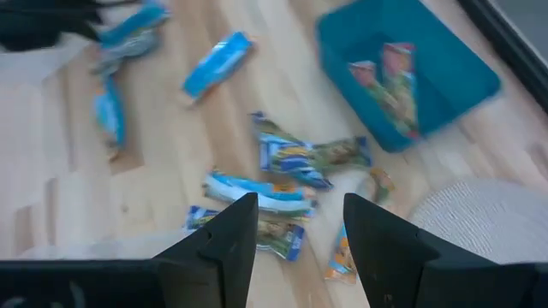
How far forward is the blue tray at <372, 22>, measured from the fingertips along where the gripper points, in cm? Answer in JSON.
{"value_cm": 31.8}
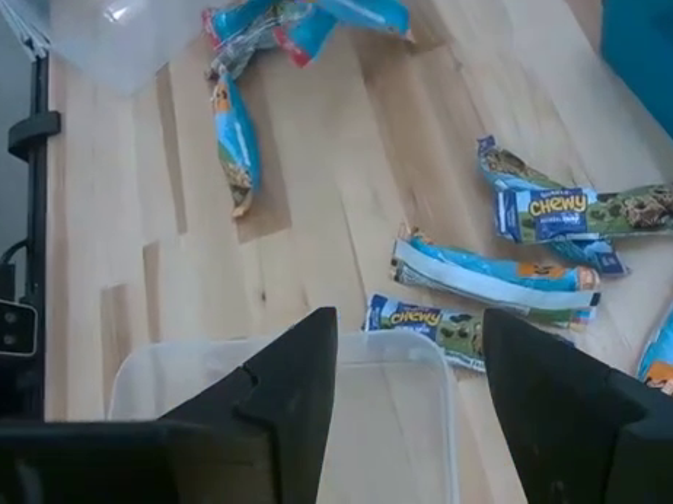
How far forward is the teal bin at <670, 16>, measured from the fingertips along where the gripper points, in cm? Answer in JSON.
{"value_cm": 29.6}
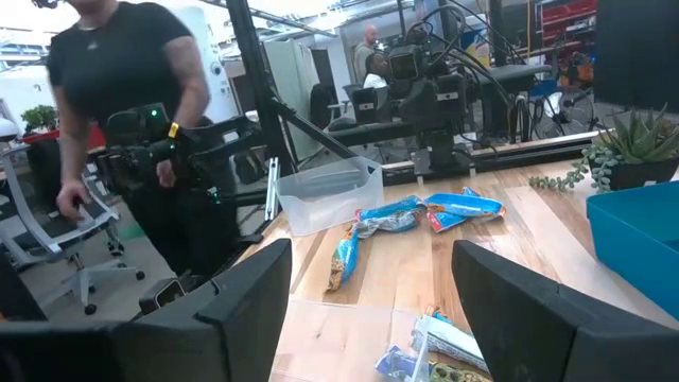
How far forward is the teal bin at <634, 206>, measured from the fingertips along where the gripper points, in cm? Answer in JSON.
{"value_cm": 24.8}
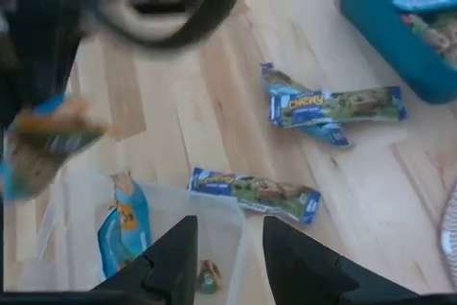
How far forward is the partly container at <64, 267>, measured from the fingertips along where the gripper points, in cm? Answer in JSON.
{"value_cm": 21.4}
